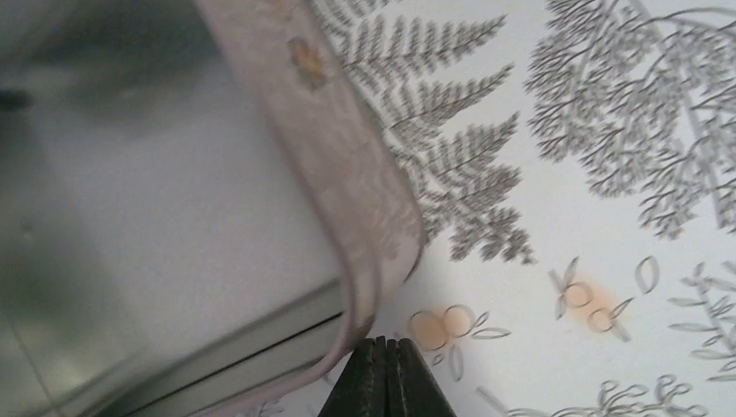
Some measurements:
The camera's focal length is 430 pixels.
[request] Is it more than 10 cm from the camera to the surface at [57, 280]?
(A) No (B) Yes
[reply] B
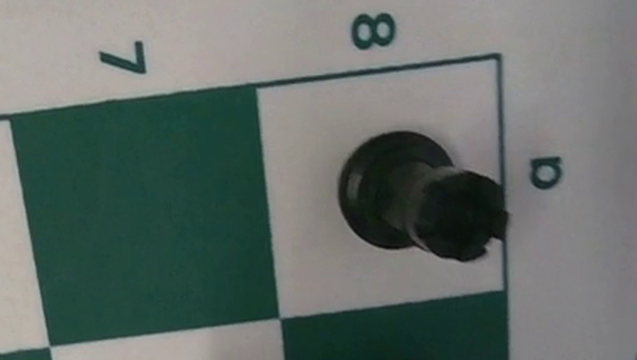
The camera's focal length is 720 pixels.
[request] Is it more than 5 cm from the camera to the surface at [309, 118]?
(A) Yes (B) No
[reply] A
